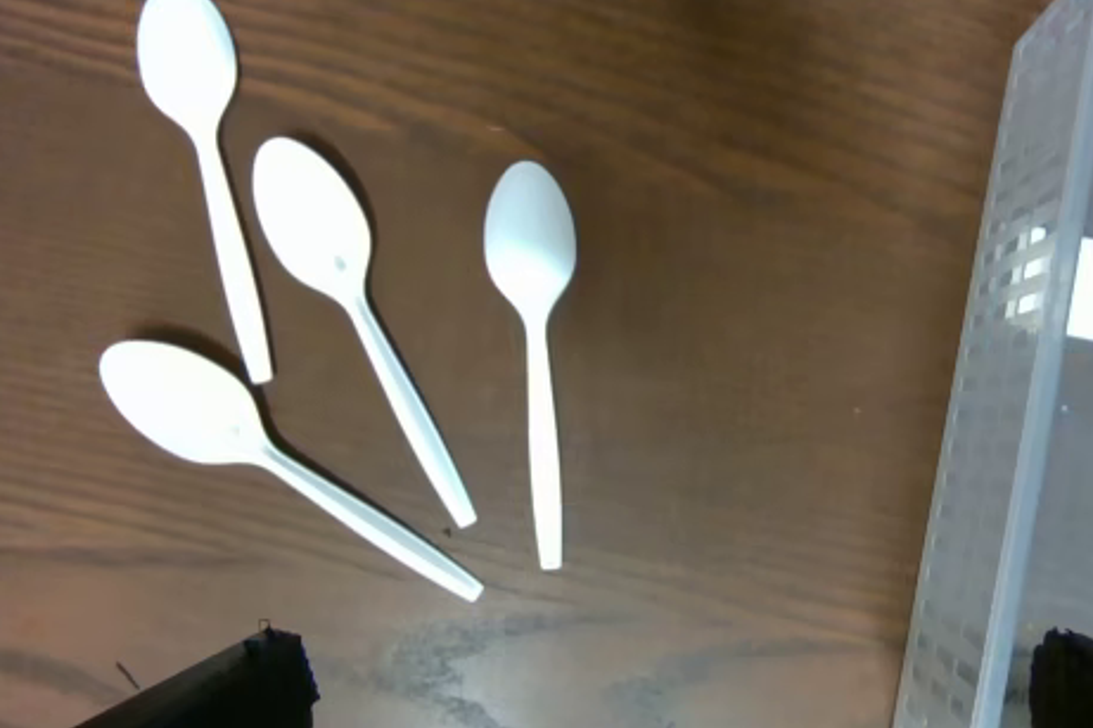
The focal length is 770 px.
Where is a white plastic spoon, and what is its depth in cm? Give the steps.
Pixel: (311, 214)
Edges: (273, 141), (465, 525)
Span in pixels = sqrt((465 - 273)^2 + (525 - 141)^2) = 429 px
Real span ≈ 17.2 cm
Depth = focal length * real span / span in pixels = 770 * 17.2 / 429 = 30.9 cm
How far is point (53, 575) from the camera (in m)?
0.30
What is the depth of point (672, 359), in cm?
32.5
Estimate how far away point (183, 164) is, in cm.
30.9
